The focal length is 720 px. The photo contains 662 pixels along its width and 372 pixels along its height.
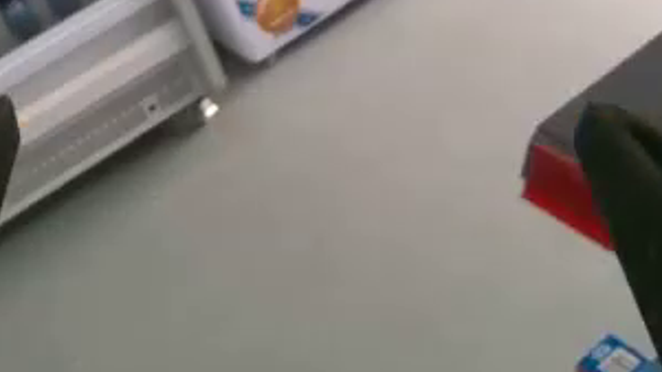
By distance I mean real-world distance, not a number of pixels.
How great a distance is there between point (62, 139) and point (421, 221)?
0.84 metres

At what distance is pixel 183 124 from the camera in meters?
1.79

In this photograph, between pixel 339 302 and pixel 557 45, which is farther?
pixel 557 45

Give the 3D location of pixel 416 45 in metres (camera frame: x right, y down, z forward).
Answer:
(0.200, -0.336, 1.744)

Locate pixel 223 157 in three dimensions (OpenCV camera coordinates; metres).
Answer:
(-0.254, -0.066, 1.665)

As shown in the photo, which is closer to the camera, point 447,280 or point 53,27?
point 447,280

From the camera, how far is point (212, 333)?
133.4cm

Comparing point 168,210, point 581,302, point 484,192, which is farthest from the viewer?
point 168,210

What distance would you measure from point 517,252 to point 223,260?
56.1cm

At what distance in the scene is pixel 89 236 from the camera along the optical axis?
1606mm

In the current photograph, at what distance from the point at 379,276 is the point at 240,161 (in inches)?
18.83

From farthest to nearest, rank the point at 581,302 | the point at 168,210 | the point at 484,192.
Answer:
the point at 168,210 > the point at 484,192 > the point at 581,302

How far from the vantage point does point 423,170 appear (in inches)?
58.01

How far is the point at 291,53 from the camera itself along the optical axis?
1866mm

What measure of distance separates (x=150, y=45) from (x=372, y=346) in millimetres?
883

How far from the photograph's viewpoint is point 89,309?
1.45 meters

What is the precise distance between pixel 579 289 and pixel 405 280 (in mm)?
281

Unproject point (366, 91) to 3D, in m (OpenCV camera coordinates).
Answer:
(0.078, -0.219, 1.685)

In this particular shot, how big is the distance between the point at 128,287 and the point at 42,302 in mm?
211

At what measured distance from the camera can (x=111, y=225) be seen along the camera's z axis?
1611mm

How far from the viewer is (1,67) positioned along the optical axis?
148.7 centimetres

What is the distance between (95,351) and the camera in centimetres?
137.6

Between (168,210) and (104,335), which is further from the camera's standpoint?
(168,210)
